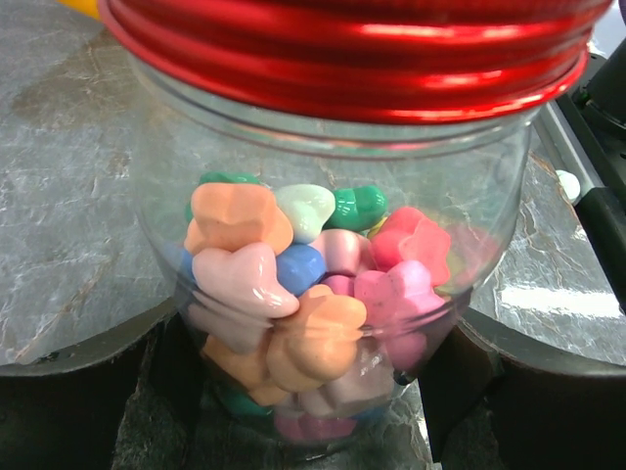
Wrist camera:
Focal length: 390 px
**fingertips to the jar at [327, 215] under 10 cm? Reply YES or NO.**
YES.

